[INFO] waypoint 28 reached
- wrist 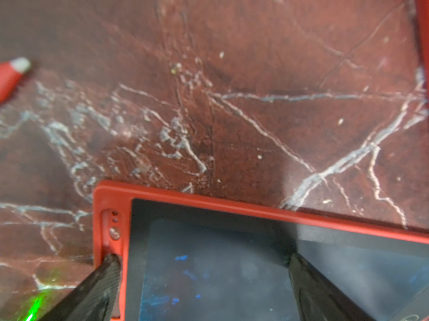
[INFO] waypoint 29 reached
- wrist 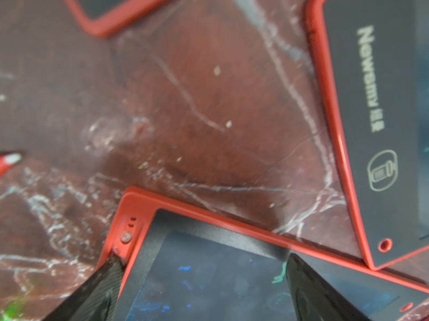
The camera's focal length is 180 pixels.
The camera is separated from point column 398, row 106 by 7.5 centimetres.
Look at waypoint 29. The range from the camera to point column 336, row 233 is 10.4 centimetres.
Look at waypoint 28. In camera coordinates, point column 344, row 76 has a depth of 6.4 centimetres.
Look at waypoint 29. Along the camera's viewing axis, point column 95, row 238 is 8.3 centimetres out.
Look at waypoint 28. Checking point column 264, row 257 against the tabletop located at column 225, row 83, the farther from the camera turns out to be point column 264, row 257.
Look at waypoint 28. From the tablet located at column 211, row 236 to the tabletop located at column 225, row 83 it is 6.3 centimetres.
